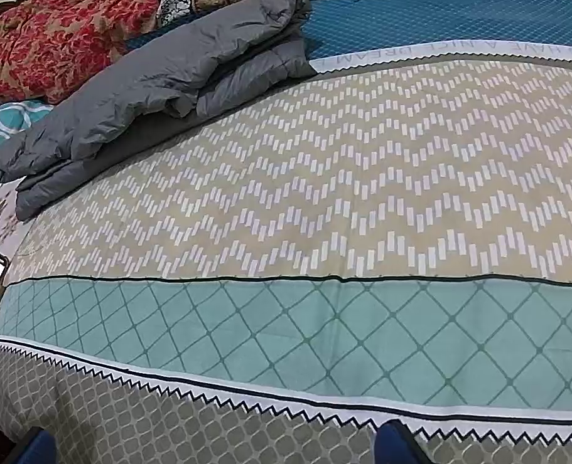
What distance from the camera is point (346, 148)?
326mm

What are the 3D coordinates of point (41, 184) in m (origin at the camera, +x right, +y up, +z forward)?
(-0.329, 0.083, 0.455)

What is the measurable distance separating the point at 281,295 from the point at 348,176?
0.371ft

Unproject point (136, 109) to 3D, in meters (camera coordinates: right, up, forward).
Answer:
(-0.151, 0.138, 0.378)

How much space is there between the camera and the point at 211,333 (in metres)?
0.25

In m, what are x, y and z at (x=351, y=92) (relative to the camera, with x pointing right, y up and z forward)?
(0.073, 0.148, 0.385)

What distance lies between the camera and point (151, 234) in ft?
1.12

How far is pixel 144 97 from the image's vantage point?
0.37 m

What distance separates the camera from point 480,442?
151 millimetres

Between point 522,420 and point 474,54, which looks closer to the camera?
point 522,420

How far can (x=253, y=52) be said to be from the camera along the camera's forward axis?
1.408 feet

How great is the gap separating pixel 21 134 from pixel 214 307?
0.48 meters

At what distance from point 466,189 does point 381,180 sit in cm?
6.6

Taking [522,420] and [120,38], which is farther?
[120,38]

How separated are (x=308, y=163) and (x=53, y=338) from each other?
279mm

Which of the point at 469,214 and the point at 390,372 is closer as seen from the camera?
the point at 390,372

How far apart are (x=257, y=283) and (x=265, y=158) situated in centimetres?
14.0

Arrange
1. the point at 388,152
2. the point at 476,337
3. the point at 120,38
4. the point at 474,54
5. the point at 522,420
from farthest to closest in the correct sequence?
the point at 120,38, the point at 474,54, the point at 388,152, the point at 476,337, the point at 522,420

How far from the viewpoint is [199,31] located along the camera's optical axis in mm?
458

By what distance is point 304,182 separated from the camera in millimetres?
320

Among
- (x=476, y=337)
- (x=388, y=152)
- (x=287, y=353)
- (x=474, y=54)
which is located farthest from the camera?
(x=474, y=54)

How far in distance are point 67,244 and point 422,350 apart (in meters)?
0.37

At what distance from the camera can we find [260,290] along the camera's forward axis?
0.26 meters
